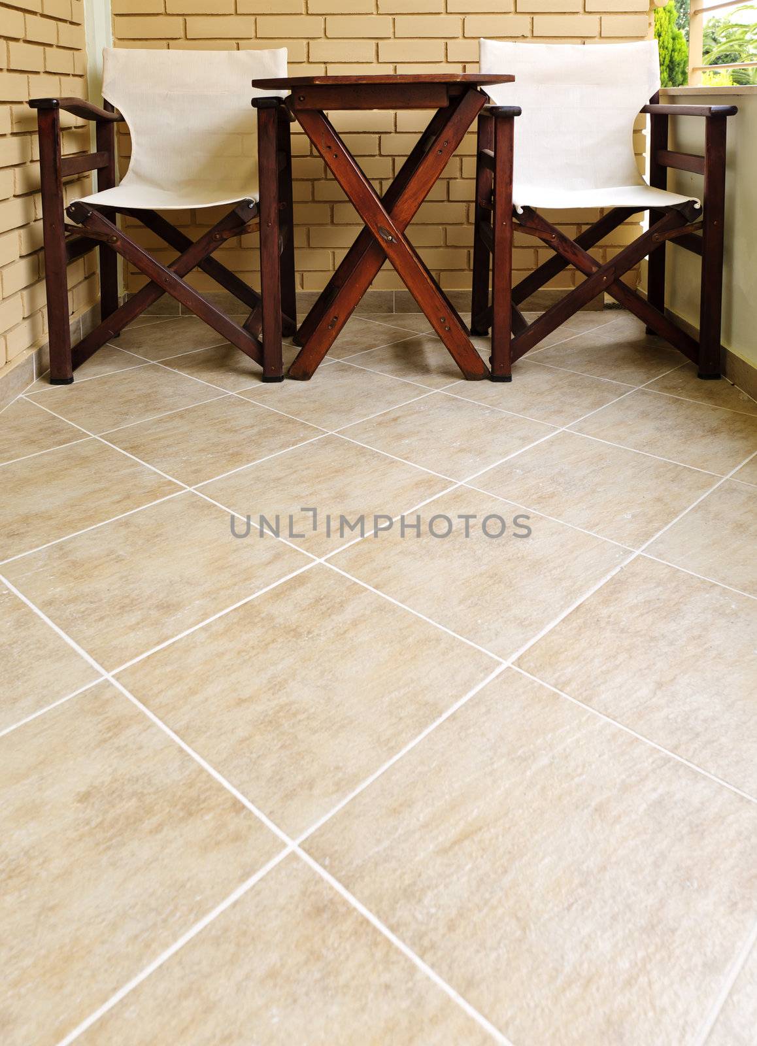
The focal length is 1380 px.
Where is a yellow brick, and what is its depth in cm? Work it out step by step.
Location: (148, 29)
Endpoints: (113, 27), (183, 29)
Size in the image = sqrt((183 - 113)^2 + (29 - 27)^2) = 70 px
Physical size ≈ 18.2 cm
Depth = focal length * physical size / size in the image = 1380 * 18.2 / 70 = 358.8 cm
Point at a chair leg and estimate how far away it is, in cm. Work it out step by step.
Location: (270, 236)
Endpoints: (266, 99), (274, 381)
Size in the image = sqrt((274 - 266)^2 + (381 - 99)^2) = 282 px
Physical size ≈ 62.3 cm
Depth = focal length * physical size / size in the image = 1380 * 62.3 / 282 = 304.9 cm
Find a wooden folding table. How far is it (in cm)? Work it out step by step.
Location: (394, 201)
Endpoints: (310, 376), (390, 76)
Size in the image = sqrt((390 - 310)^2 + (376 - 76)^2) = 310 px
Physical size ≈ 67.5 cm
Depth = focal length * physical size / size in the image = 1380 * 67.5 / 310 = 300.5 cm
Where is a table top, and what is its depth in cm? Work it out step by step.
Location: (386, 78)
Endpoints: (252, 83), (514, 76)
Size in the image = sqrt((514 - 252)^2 + (83 - 76)^2) = 262 px
Physical size ≈ 54.0 cm
Depth = focal length * physical size / size in the image = 1380 * 54.0 / 262 = 284.4 cm
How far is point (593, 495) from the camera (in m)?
2.552
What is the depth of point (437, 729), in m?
1.996
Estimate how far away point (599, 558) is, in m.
2.344
